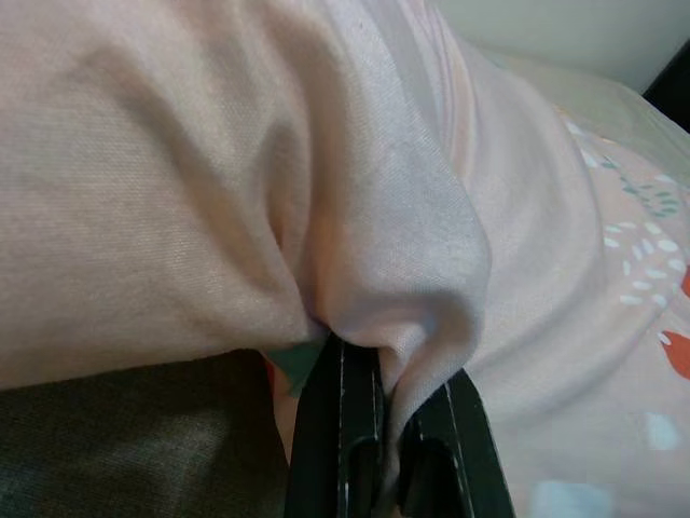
does the point at <429, 341> sit closer to the lens than the point at <533, 431> does yes
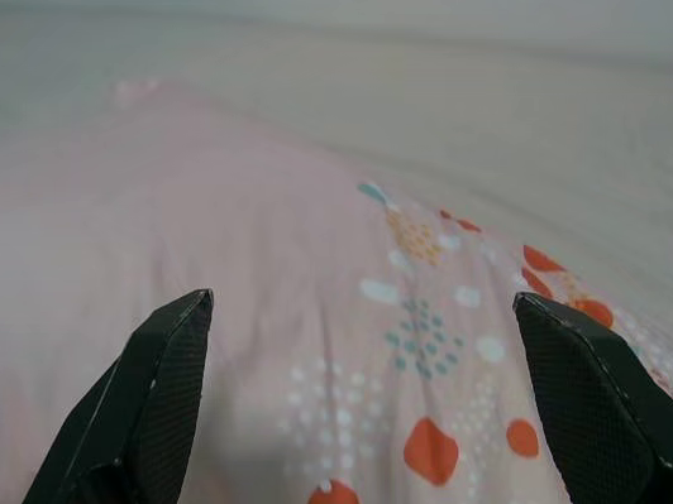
does the point at <485, 474> sit closer to the lens than the point at <119, 52> does yes
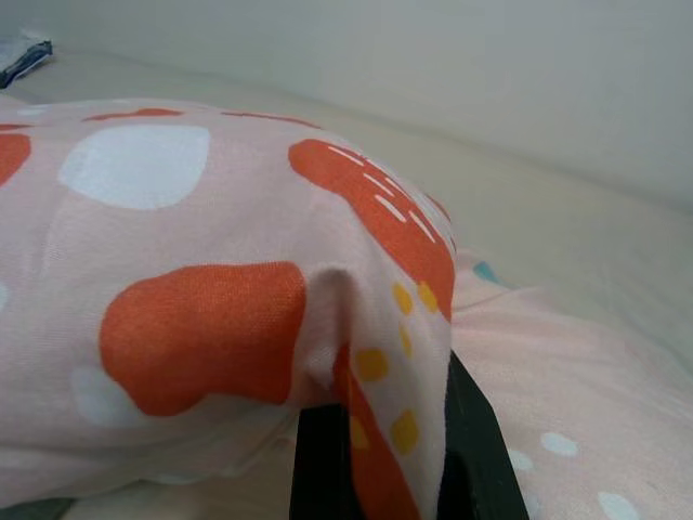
does the point at <142, 326> sit closer to the lens than the point at <329, 66> does yes
